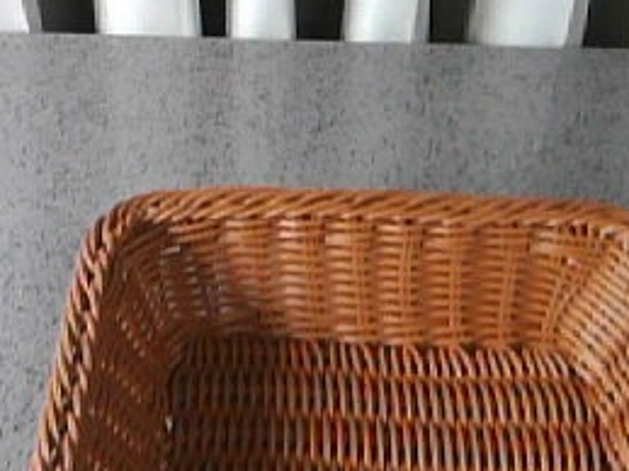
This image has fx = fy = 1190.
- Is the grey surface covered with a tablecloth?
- No, it's bare.
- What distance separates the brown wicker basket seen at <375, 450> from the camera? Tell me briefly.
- About 47.9 cm.
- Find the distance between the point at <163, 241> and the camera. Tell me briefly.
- About 50.0 cm from the camera.
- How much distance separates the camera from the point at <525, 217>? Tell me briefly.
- Maybe 50.2 cm.
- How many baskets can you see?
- There is one basket.
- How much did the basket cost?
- Can't tell from the photo.
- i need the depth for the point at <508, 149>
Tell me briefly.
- Somewhere near 63.2 cm.
